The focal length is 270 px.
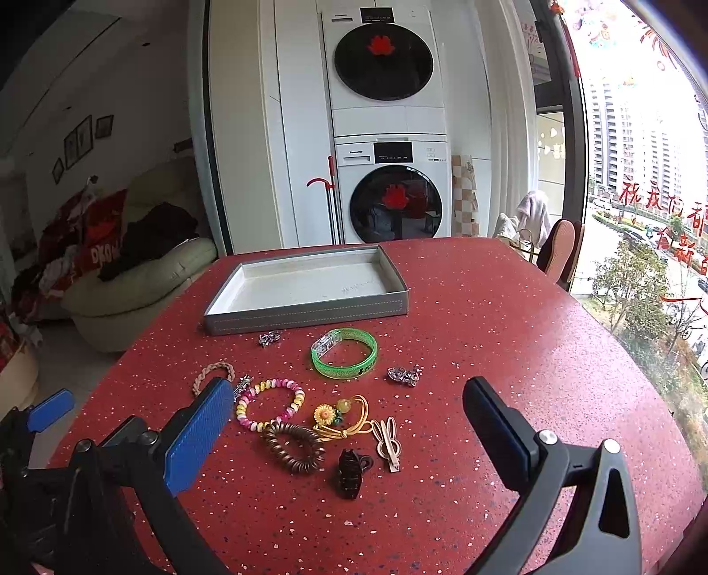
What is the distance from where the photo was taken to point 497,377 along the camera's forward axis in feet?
0.825

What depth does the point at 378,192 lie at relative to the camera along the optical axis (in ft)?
4.398

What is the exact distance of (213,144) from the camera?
992mm

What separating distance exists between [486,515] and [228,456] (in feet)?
0.717

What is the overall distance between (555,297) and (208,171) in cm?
136.5

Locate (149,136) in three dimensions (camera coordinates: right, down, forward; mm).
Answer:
(-1736, -1459, 1582)

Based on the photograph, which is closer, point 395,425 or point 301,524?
point 301,524

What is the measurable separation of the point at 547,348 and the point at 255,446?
13.74 inches

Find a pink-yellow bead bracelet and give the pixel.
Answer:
(270,405)

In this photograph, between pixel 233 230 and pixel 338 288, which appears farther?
pixel 233 230

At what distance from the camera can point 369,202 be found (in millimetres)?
1372

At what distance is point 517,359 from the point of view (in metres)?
0.269

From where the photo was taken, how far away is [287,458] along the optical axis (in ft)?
0.617

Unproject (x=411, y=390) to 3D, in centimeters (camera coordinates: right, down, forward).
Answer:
(6.5, 8.8, 25.7)

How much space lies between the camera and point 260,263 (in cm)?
53.8

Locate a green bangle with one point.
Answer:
(345,353)

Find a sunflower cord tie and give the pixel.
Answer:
(341, 416)

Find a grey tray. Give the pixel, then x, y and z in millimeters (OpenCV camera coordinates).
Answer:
(310, 312), at (-48, 14, 361)

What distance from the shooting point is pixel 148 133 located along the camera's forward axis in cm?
156.6

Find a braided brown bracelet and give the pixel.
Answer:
(213, 372)

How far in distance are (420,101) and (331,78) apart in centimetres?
46.8

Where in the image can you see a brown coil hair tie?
[293,447]

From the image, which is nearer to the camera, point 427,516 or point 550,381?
point 427,516
